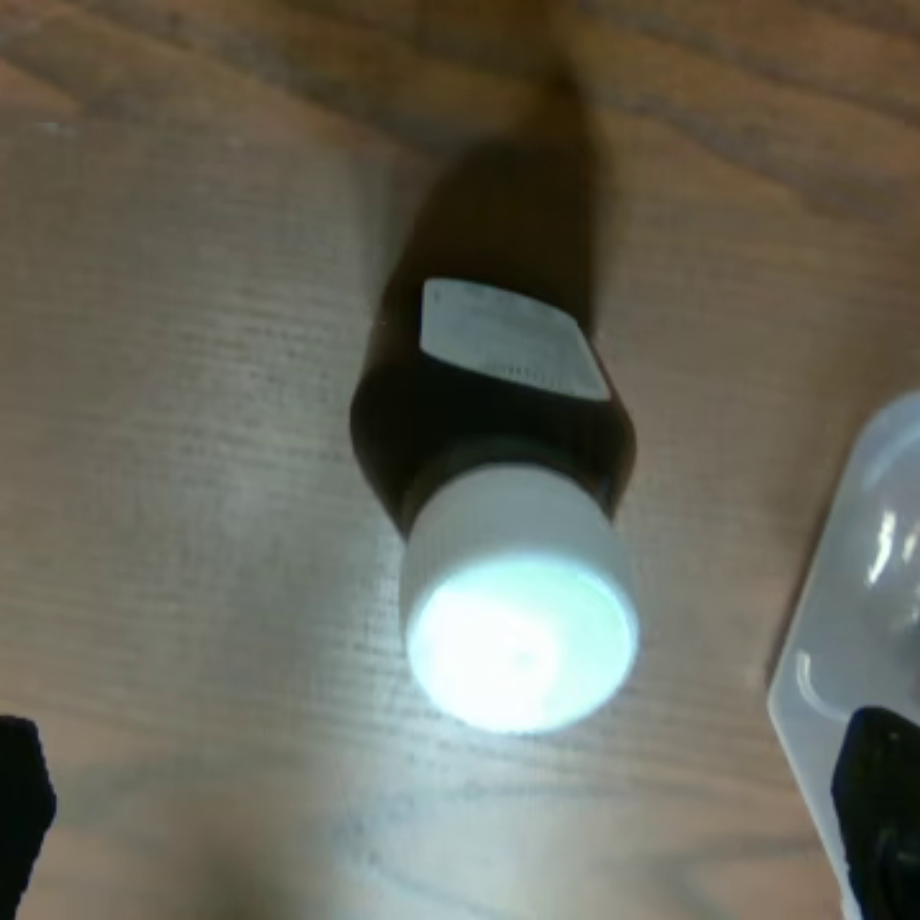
By true physical size, the smaller of the dark bottle and the white cap at pixel (520,609) is the white cap.
Sliding the white cap at pixel (520,609) over to the dark bottle would move it in the image in this vertical direction: up.
